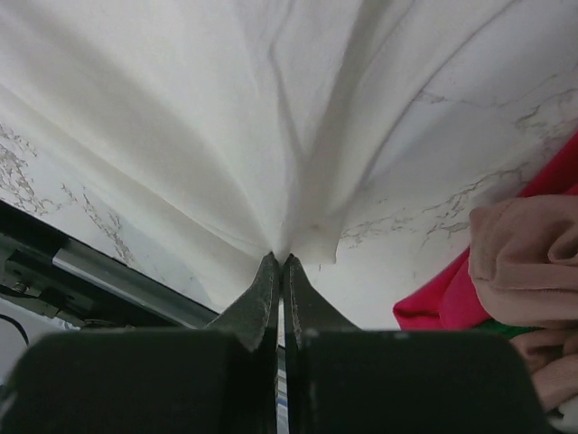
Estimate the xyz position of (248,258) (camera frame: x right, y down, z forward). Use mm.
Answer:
(-21, 22, 193)

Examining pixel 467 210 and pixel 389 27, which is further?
pixel 467 210

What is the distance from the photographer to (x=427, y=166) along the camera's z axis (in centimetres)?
13.8

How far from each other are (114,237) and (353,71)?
0.575 feet

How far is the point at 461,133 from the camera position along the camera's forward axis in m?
0.126

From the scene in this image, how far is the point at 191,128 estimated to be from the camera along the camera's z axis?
157mm

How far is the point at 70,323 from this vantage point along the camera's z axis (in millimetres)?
308

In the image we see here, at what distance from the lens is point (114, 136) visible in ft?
0.540

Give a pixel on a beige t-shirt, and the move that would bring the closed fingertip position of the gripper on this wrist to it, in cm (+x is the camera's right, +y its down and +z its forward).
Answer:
(528,249), offset (7.8, -1.1, -3.9)

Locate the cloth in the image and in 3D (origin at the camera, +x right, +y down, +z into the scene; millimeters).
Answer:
[270,127], at (-7, -37, 143)

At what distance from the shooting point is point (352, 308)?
21.8cm

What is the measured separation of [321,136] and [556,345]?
11.6cm

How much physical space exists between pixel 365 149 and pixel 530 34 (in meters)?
0.061

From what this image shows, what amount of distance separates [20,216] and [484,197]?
274mm

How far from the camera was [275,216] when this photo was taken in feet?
0.551

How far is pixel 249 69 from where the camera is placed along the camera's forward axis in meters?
0.131

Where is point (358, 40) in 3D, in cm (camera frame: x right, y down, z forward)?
(2.3, -5.8, 11.5)

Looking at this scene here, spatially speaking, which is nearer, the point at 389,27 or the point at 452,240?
the point at 389,27

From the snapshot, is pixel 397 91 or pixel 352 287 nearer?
pixel 397 91
